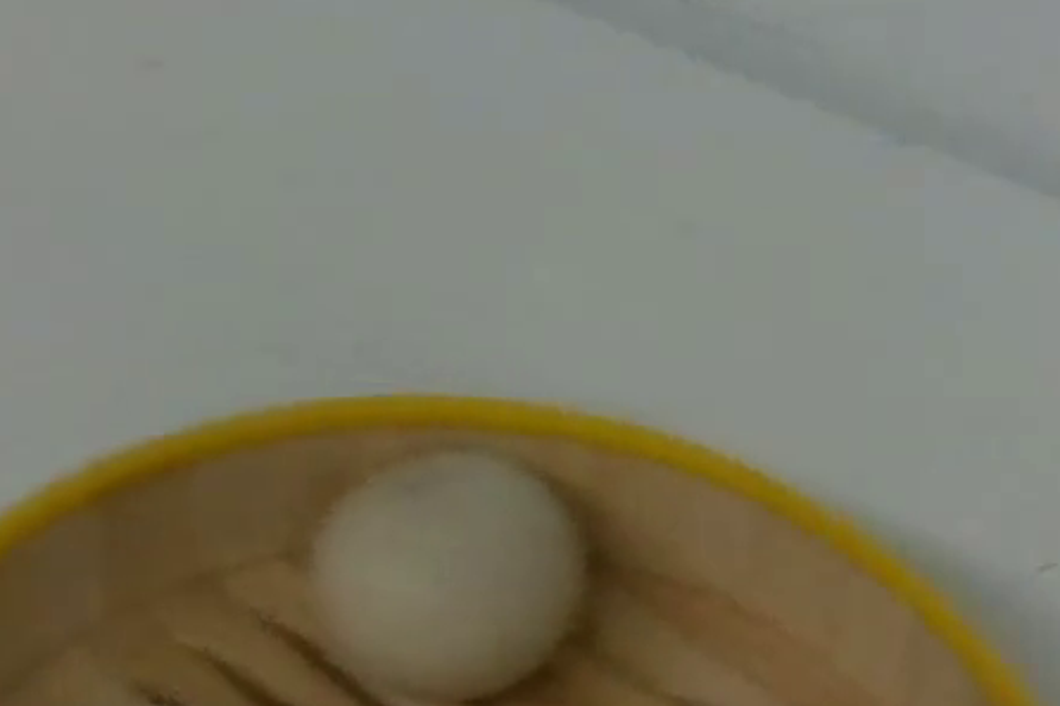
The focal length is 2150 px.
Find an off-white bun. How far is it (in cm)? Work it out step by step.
Location: (450, 545)
Edges: (320, 620), (580, 533)
Span in pixels = √((580 − 320)² + (620 − 533)²) = 274 px
True span ≈ 5.2 cm
Distance = focal length × true span ÷ span in pixels = 2150 × 5.2 ÷ 274 = 40.8 cm
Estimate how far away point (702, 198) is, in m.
0.592
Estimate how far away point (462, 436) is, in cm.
42.9
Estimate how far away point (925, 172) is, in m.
0.608
